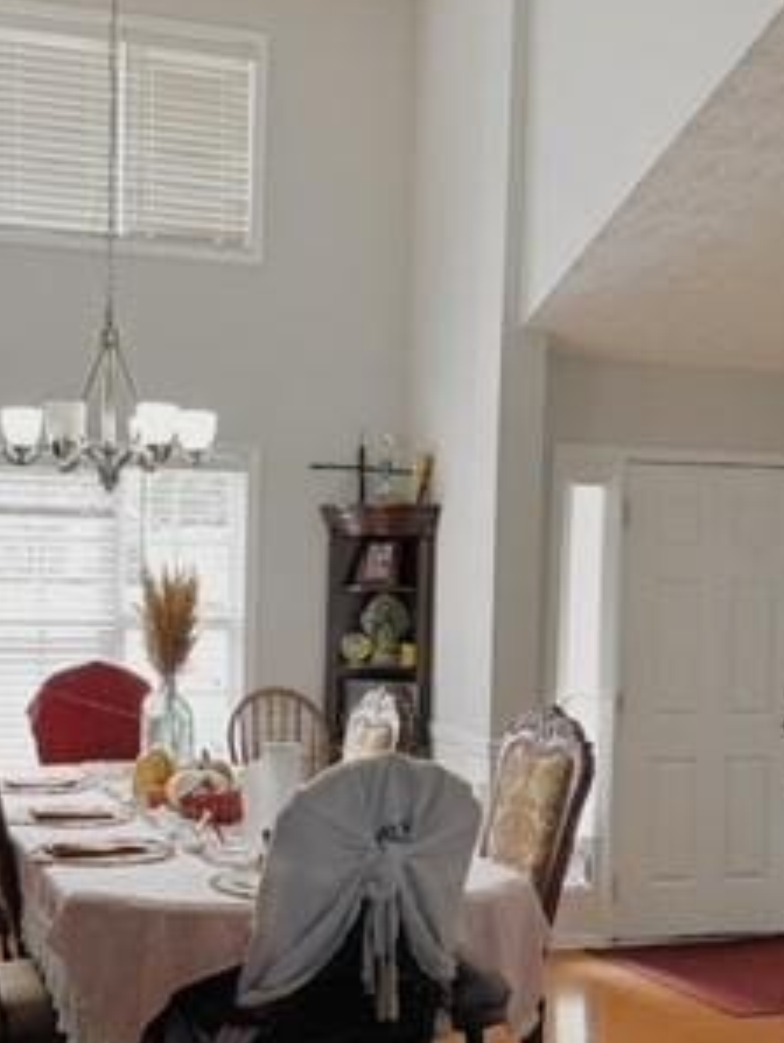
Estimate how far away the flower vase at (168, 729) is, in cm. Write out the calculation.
Edges: (179, 679), (172, 767)
True span ~ 26.8 cm
Span in pixels = sqrt((179 - 172)**2 + (767 - 679)**2) = 88 px
Focal length ~ 1580 px
Distance from the camera = focal length * true span / span in pixels = 1580 * 26.8 / 88 = 481.2 cm
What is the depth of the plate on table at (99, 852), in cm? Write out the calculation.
Edges: (41, 853), (171, 851)
True span ~ 31.8 cm
Span in pixels = sqrt((171 - 41)**2 + (853 - 851)**2) = 130 px
Distance from the camera = focal length * true span / span in pixels = 1580 * 31.8 / 130 = 386.5 cm
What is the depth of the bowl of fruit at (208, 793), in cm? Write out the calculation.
Edges: (165, 793), (241, 793)
True span ~ 20.8 cm
Span in pixels = 241 - 165 = 76 px
Distance from the camera = focal length * true span / span in pixels = 1580 * 20.8 / 76 = 432.4 cm
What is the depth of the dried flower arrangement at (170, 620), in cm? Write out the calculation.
Edges: (169, 569), (169, 685)
True span ~ 33.5 cm
Span in pixels = 685 - 569 = 116 px
Distance from the camera = focal length * true span / span in pixels = 1580 * 33.5 / 116 = 456.3 cm
